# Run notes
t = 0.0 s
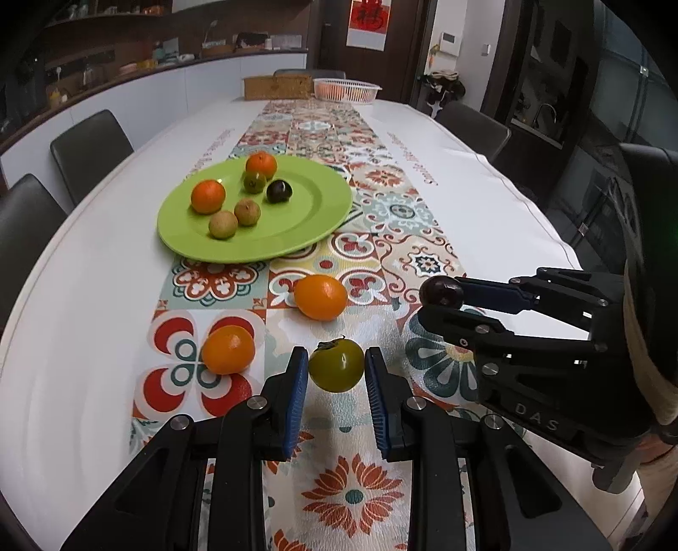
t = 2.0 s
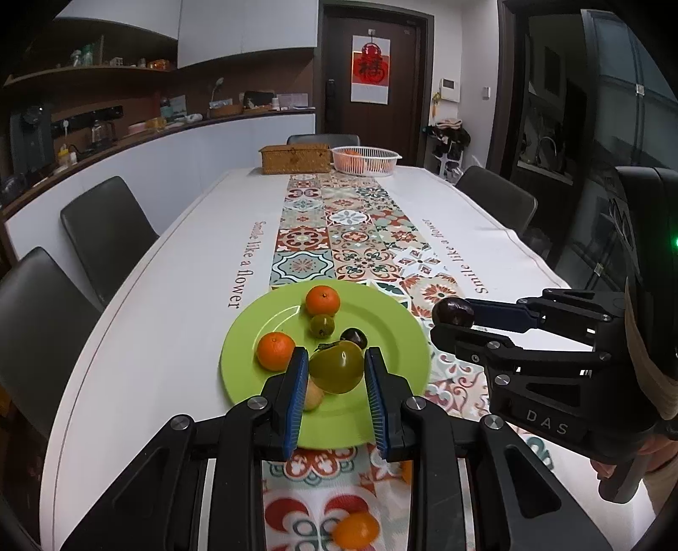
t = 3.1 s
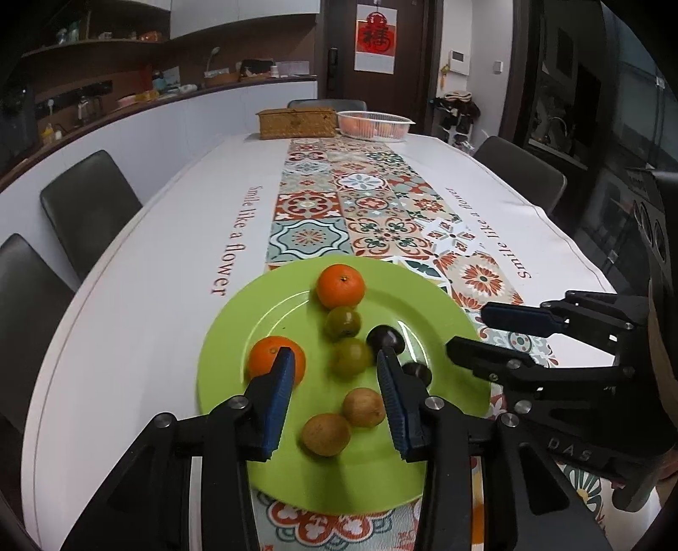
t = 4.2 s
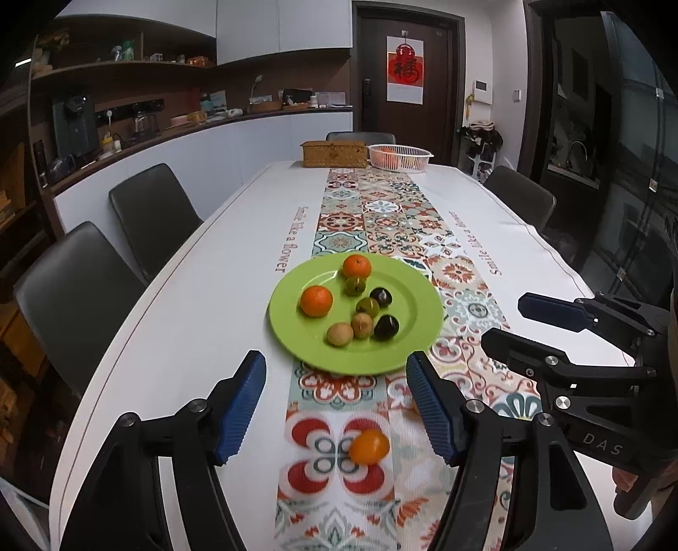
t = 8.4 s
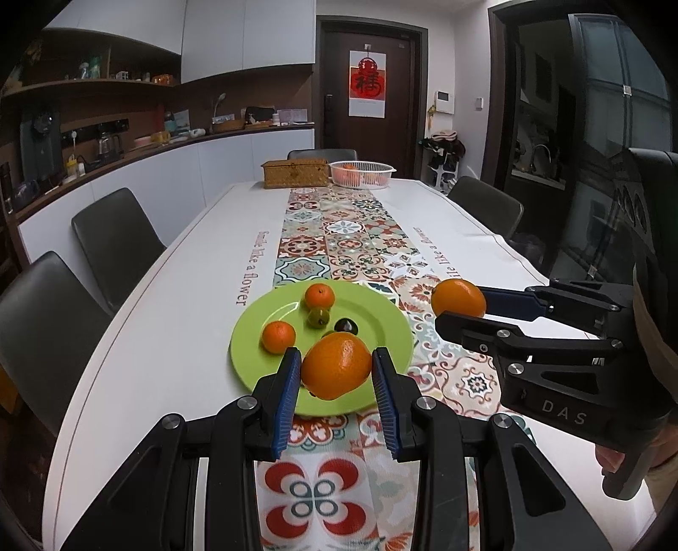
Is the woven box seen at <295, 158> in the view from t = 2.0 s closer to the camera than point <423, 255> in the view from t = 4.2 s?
no
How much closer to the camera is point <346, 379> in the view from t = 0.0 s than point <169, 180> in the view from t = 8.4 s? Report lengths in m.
1.076 m
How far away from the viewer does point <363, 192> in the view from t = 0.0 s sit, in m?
0.320 m
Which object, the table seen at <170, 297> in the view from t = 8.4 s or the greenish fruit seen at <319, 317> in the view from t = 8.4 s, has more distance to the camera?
the table
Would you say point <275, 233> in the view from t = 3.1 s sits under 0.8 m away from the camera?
yes
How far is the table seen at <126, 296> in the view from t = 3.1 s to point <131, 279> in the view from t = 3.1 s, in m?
0.030 m
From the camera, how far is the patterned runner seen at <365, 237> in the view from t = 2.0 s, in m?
0.490 m
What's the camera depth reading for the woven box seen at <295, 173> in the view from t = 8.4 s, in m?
0.920 m
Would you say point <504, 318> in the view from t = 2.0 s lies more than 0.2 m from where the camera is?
no
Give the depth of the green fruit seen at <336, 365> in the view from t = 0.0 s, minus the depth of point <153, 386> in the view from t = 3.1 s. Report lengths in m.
-0.044 m
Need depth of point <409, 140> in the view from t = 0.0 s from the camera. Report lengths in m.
0.521 m
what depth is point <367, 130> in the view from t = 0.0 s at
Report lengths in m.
0.526 m
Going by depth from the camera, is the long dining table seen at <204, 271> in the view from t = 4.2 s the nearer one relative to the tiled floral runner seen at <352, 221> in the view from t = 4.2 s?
yes
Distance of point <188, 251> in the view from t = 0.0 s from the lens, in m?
0.198 m
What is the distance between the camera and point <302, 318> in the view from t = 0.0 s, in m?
0.192 m
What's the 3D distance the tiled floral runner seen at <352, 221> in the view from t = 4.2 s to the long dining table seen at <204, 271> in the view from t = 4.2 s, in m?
0.321 m
